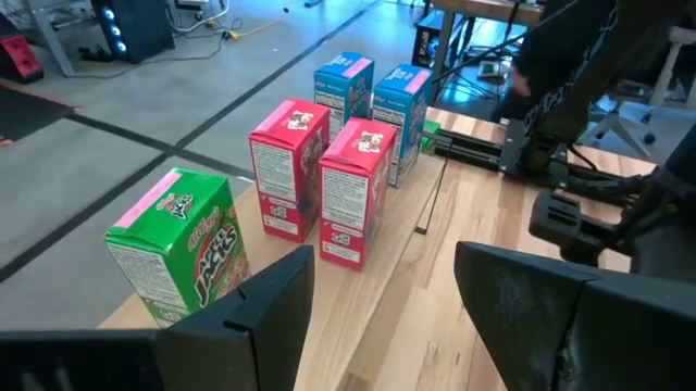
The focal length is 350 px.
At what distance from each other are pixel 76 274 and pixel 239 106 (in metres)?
1.473

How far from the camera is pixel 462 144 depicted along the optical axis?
75.6 cm

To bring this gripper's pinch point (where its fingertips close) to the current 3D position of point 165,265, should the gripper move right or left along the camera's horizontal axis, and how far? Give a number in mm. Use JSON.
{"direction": "left", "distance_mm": 119}

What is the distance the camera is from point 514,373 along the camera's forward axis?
0.250 ft

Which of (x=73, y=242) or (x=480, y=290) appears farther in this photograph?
(x=73, y=242)

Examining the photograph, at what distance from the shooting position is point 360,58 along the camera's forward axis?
41.2 centimetres

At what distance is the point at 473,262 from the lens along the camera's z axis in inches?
3.64

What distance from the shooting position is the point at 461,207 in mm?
632

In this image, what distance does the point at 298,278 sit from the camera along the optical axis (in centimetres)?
8.6

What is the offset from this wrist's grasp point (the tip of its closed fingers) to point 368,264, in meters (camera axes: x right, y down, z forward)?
(0.006, 0.046, 0.240)

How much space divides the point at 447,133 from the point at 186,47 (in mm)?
3270

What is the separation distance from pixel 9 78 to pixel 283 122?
3.412m

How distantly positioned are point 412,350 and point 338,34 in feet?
12.431

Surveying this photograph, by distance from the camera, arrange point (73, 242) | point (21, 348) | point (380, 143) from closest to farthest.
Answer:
point (21, 348), point (380, 143), point (73, 242)

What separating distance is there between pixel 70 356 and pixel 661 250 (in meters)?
0.316

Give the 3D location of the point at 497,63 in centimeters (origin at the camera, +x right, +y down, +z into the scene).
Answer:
(120.2, -111.5, 287.7)

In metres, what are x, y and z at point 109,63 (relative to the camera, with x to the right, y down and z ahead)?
(-2.022, -1.131, 2.904)

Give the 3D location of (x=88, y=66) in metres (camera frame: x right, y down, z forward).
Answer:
(-2.140, -1.076, 2.829)

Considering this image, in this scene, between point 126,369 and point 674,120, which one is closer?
point 126,369

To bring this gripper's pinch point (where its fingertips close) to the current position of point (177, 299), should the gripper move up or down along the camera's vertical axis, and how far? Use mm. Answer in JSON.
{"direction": "down", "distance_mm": 47}

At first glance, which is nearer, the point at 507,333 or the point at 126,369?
the point at 126,369

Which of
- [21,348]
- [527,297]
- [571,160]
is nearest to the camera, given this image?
[21,348]

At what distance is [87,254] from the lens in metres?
1.496

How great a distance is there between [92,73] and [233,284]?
10.863ft

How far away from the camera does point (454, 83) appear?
2772 millimetres

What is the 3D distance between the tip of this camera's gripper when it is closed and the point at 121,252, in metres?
0.175

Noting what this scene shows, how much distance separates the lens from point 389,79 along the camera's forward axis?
370 mm
